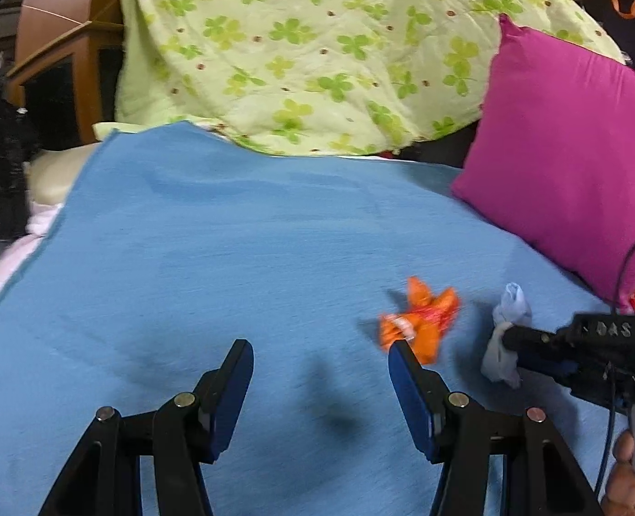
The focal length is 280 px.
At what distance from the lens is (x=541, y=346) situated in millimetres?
133

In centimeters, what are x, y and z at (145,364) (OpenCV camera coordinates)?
(-12.9, 7.8, 17.1)

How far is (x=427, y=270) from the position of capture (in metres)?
0.267

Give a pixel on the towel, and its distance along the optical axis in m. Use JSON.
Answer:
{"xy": [228, 257], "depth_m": 0.271}

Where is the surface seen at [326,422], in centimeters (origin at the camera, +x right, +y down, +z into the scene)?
(0.6, 10.0, 15.0)

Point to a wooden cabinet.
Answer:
[68,78]

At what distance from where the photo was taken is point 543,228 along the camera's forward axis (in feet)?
0.971

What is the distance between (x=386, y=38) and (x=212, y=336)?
2.847 feet

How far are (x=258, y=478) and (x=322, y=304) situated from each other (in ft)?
0.470

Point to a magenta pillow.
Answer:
[581,156]

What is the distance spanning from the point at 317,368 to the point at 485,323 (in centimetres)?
15.3

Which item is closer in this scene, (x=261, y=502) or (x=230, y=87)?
(x=261, y=502)

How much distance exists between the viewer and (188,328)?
0.658ft

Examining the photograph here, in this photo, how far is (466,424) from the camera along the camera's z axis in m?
0.060

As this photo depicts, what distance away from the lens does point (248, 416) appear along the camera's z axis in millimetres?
150

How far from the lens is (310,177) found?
435 millimetres

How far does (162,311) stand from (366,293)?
0.585 feet

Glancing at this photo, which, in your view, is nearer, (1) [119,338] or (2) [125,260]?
(1) [119,338]

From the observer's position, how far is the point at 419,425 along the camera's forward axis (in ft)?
0.234

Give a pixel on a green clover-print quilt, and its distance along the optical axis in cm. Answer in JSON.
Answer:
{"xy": [320, 51], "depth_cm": 64.9}

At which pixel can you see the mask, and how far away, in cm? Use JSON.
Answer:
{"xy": [499, 357], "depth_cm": 15.8}

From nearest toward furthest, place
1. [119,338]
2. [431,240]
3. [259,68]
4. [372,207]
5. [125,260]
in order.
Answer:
[119,338] < [125,260] < [431,240] < [372,207] < [259,68]
